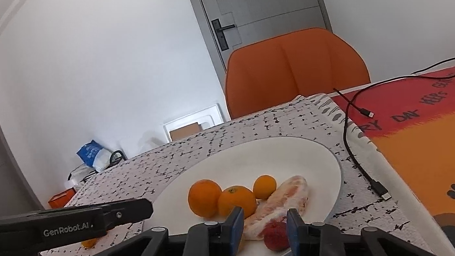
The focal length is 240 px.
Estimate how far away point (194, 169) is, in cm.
30.8
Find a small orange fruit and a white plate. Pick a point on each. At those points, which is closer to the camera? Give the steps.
Small orange fruit: at (203, 194), depth ≈ 24.0 cm
White plate: at (281, 158), depth ≈ 28.7 cm
Comparison: 24.0 < 28.7
Closer: small orange fruit
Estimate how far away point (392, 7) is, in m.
0.774
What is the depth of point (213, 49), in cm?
155.4
